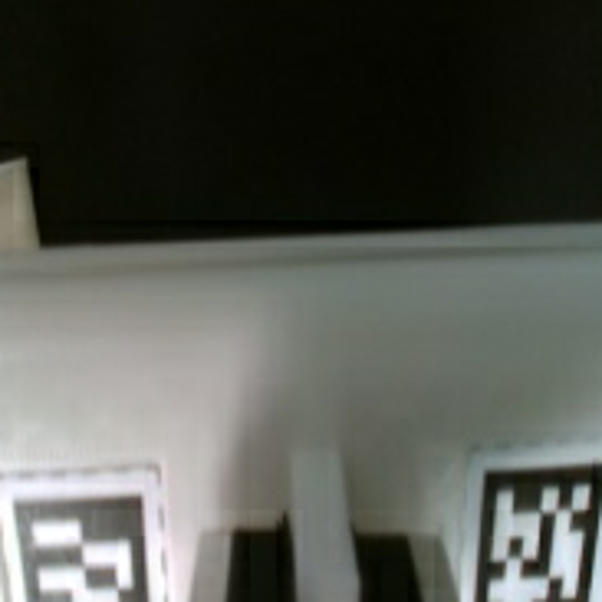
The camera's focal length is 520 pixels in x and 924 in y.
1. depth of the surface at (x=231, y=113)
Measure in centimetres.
The depth is 13.1 centimetres.
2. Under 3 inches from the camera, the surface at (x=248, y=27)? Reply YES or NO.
NO.
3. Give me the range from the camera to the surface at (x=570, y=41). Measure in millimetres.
It's roughly 135 millimetres from the lens.
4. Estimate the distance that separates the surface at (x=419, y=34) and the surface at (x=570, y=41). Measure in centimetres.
I get 3.9 centimetres.
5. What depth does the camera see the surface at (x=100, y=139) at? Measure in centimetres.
Roughly 13.0 centimetres from the viewpoint.
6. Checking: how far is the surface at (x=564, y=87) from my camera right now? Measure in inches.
It's 5.4 inches away.
